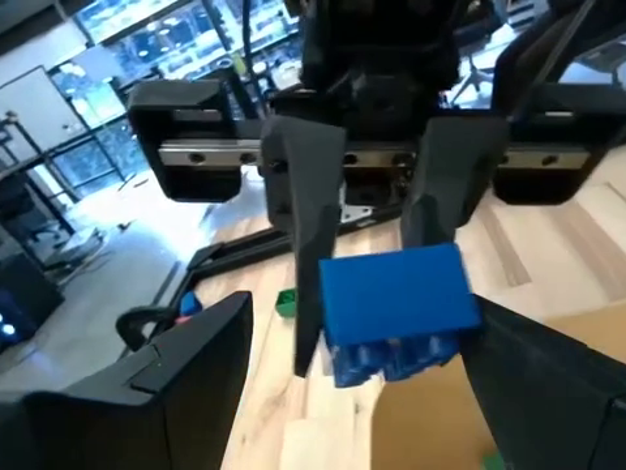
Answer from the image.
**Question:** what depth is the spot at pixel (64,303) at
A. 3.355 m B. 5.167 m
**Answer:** A

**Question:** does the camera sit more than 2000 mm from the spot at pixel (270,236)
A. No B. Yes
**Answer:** A

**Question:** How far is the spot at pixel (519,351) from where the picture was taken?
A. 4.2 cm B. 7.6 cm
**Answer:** B

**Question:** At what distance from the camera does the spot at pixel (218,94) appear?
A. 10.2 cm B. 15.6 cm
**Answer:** B

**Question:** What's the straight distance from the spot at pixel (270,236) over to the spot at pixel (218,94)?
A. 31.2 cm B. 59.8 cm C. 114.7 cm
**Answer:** B

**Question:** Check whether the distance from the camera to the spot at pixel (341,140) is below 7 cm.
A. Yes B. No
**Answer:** B

